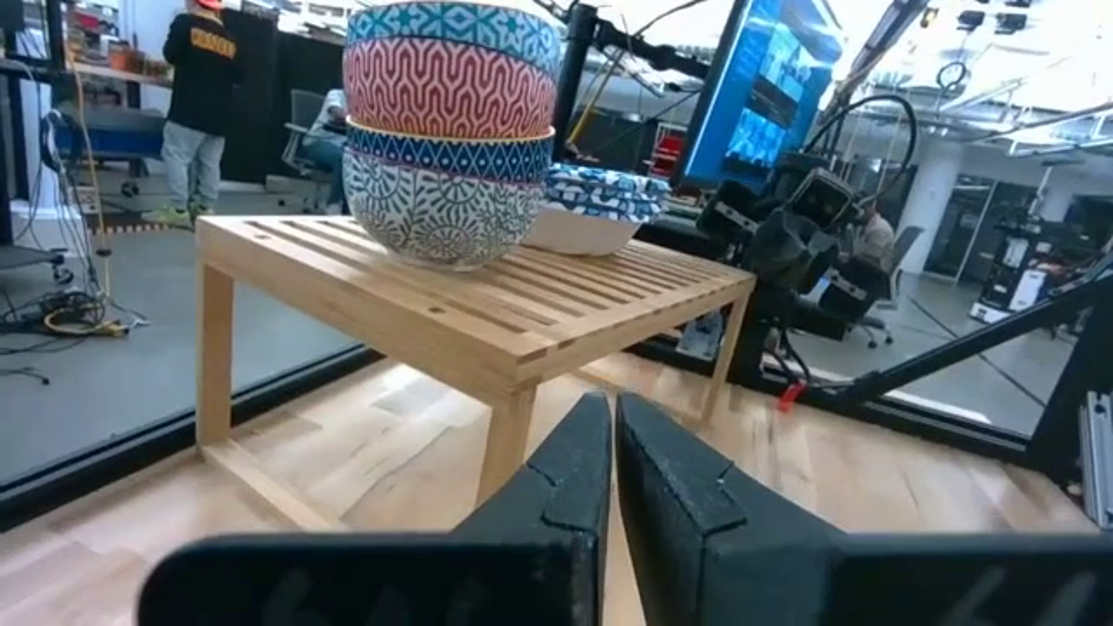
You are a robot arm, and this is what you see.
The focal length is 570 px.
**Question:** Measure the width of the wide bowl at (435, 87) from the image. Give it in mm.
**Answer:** I'd estimate 42 mm.

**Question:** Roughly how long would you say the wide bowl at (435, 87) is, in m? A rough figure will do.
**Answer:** around 0.11 m

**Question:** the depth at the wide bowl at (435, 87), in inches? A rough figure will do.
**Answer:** 11 in, roughly.

